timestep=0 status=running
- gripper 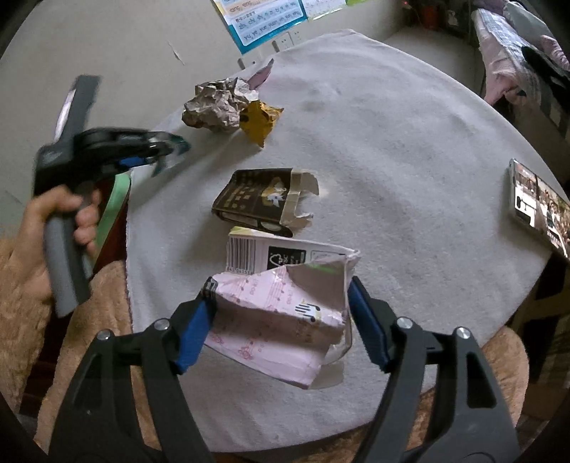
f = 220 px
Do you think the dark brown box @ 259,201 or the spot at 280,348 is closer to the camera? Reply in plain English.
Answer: The spot at 280,348 is the nearer one.
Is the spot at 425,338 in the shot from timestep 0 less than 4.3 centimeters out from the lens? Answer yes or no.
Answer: No.
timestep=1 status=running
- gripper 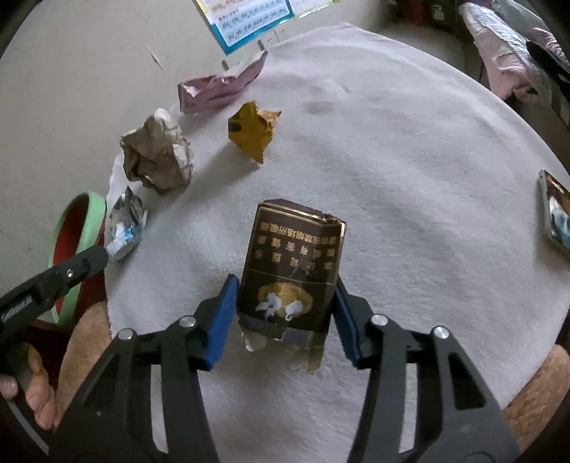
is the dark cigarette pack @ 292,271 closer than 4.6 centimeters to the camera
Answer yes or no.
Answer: No.
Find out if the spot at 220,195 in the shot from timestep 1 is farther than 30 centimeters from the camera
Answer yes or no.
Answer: No.
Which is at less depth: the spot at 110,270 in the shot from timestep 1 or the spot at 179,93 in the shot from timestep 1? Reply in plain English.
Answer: The spot at 110,270 in the shot from timestep 1 is closer.
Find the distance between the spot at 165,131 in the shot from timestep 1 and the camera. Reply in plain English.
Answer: The camera is 15.0 centimeters from the spot at 165,131 in the shot from timestep 1.
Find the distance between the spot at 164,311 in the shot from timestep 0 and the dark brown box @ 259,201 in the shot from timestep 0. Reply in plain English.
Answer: About 14.8 centimeters.
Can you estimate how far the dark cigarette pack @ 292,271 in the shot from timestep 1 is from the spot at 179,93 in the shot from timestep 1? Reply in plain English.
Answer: The distance is about 27.9 centimeters.
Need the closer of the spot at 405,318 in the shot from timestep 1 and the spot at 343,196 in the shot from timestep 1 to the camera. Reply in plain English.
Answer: The spot at 405,318 in the shot from timestep 1 is in front.
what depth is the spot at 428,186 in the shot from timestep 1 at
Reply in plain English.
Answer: Depth: 13.2 centimeters.
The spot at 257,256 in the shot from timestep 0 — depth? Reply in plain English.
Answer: I'd say 11.3 centimeters.
